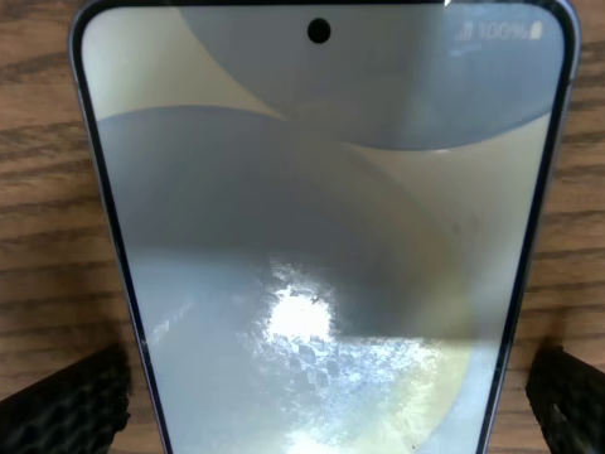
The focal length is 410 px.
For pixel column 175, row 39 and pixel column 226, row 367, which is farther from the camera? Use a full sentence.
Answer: Of pixel column 175, row 39 and pixel column 226, row 367, the one with the larger depth is pixel column 226, row 367.
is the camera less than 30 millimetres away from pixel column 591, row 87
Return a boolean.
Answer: False
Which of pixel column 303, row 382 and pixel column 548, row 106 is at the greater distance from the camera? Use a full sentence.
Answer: In terms of distance to the camera, between pixel column 303, row 382 and pixel column 548, row 106 the larger belongs to pixel column 303, row 382.
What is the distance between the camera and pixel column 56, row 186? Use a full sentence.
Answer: The camera sees pixel column 56, row 186 at a depth of 80 millimetres.
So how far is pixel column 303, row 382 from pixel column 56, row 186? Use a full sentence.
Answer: A string stretched from pixel column 303, row 382 to pixel column 56, row 186 would measure 65 millimetres.
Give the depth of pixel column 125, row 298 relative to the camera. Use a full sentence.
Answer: The distance between the lens and pixel column 125, row 298 is 90 millimetres.
